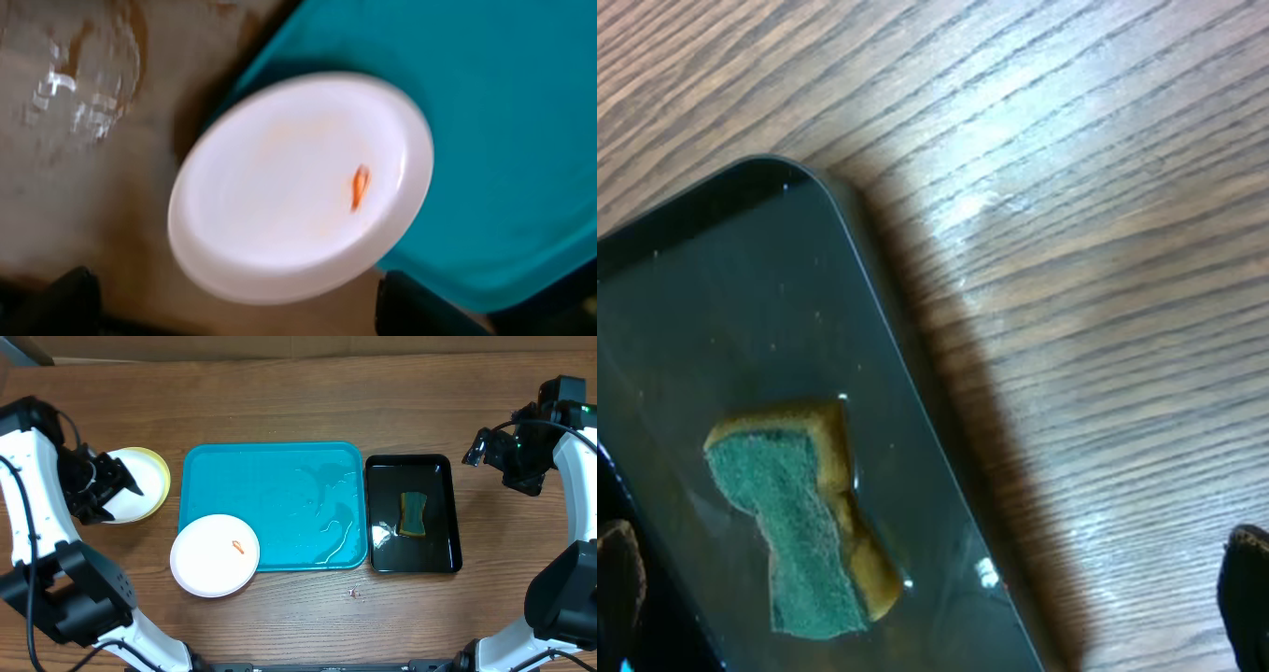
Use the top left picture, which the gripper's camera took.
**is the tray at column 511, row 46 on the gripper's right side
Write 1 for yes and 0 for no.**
1

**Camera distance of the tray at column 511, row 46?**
26.9 cm

